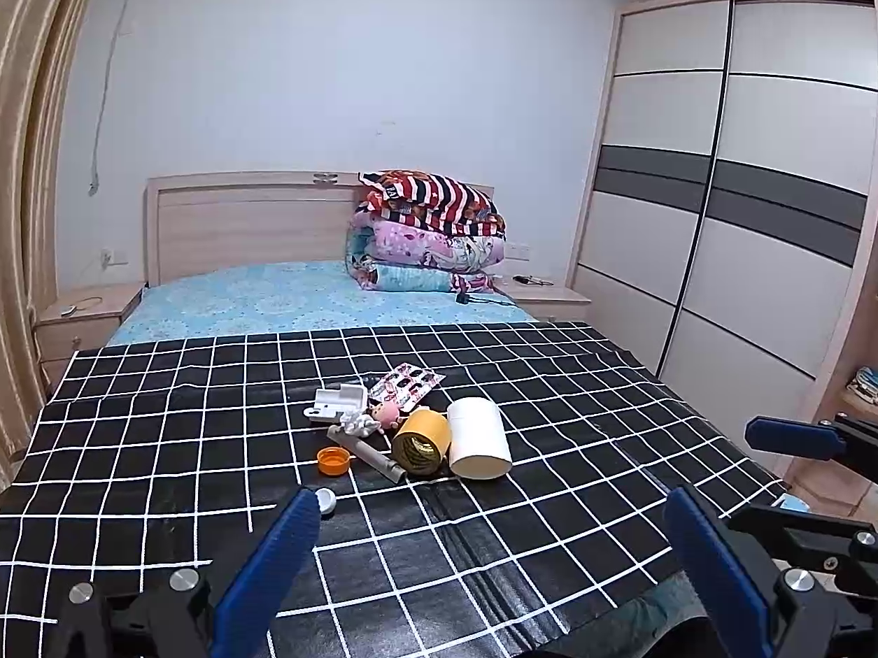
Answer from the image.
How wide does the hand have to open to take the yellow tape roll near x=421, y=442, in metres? Around 0.045 m across.
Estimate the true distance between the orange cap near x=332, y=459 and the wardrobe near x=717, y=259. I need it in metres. My estimate is 1.945 m.
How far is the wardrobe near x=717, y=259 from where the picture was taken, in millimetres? About 1778 mm.
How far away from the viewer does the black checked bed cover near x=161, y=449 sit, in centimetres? Around 31.9 cm.
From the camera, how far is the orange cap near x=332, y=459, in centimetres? Looks like 37.0 cm.
